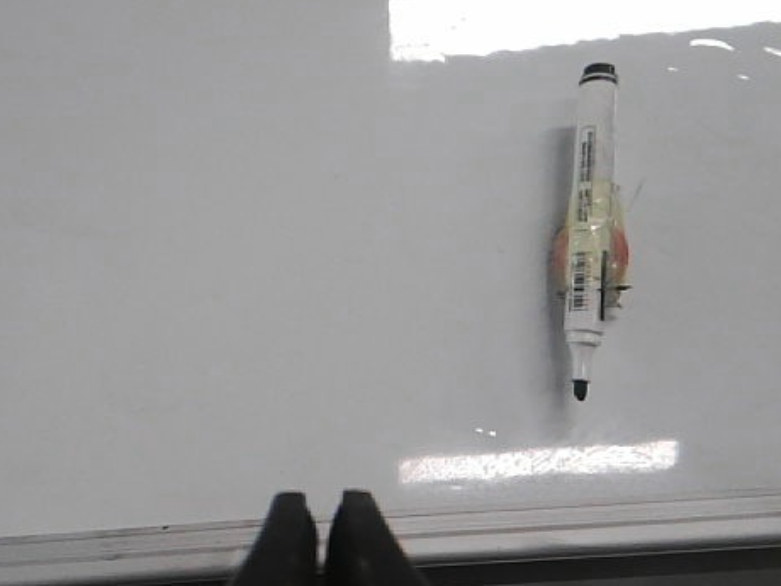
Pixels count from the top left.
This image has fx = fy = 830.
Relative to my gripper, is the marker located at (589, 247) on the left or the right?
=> right
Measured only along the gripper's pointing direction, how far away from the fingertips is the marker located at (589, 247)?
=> around 21.6 cm
